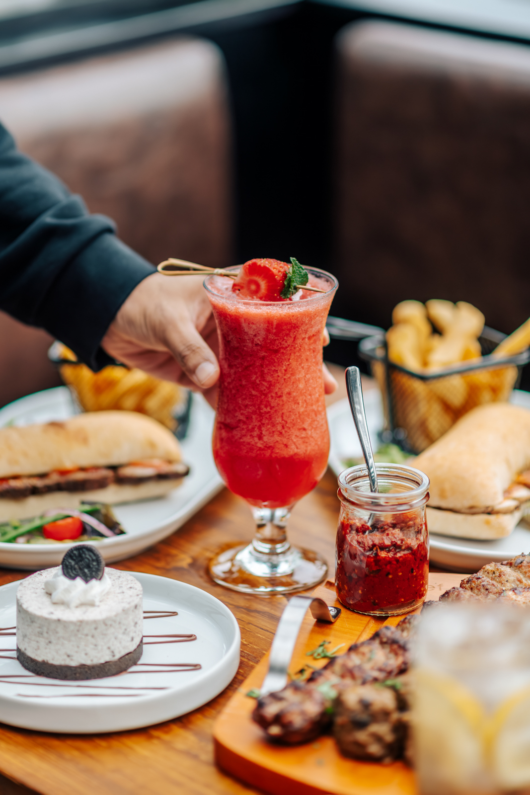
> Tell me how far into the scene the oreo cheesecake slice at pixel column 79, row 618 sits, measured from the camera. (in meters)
From the viewpoint of this photo, the oreo cheesecake slice at pixel column 79, row 618 is 0.688 meters away.
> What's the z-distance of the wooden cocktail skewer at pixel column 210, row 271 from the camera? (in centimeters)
The camera sees the wooden cocktail skewer at pixel column 210, row 271 at a depth of 81.6 centimeters.
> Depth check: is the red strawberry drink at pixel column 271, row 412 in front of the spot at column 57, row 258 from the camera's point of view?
yep
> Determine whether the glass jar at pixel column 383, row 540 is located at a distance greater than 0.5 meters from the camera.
yep
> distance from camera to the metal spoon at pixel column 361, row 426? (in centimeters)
The camera sees the metal spoon at pixel column 361, row 426 at a depth of 78.9 centimeters.
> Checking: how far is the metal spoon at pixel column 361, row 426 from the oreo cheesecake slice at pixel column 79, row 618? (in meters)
Measured point to point, the metal spoon at pixel column 361, row 426 and the oreo cheesecake slice at pixel column 79, row 618 are 0.214 meters apart.
